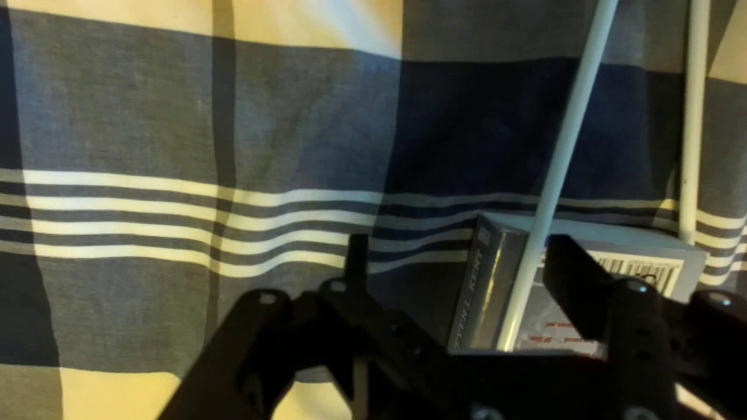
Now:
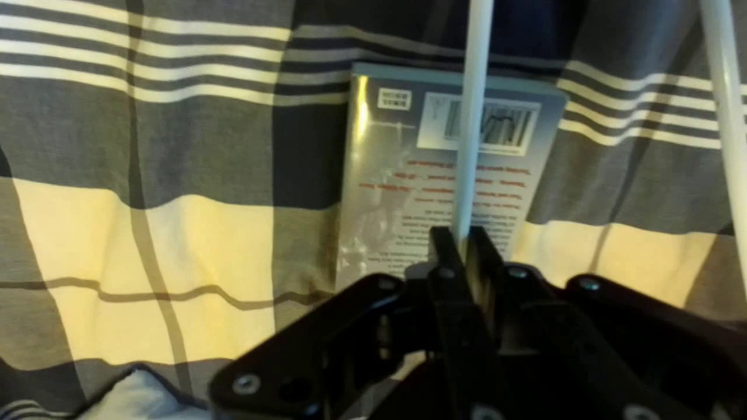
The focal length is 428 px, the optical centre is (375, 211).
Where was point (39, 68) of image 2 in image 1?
[114, 248]
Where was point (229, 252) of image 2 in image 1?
out of view
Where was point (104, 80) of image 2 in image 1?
[182, 254]
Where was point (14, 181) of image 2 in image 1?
[61, 370]
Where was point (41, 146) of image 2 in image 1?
[100, 330]
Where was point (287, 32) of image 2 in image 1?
[383, 195]
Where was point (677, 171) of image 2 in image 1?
out of view
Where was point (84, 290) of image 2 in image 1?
out of view
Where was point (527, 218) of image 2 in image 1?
hidden
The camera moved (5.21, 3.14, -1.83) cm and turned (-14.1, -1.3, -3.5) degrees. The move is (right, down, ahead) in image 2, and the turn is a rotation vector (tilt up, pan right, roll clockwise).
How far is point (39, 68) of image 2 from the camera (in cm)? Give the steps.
Same point in image 1: (114, 248)
Lens distortion: small
With the camera's turn undone = (114, 248) rotated by (14.1, 1.3, 3.5) degrees = (125, 126)
Parallax in x = 125 - 39 = 86 px
Pixels from centre = 125 - 375 = -250 px
Depth = (focal length * move right - pixels from centre * move ahead) / parallax = (428 * 5.21 - (-250) * (-1.83)) / 86 = (2229.88 - 457.5) / 86 = 1772.38 / 86 = 20.6 cm
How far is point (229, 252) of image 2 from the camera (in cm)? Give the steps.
Same point in image 1: out of view, so can't triangulate
Estimated depth ~ 26.7 cm
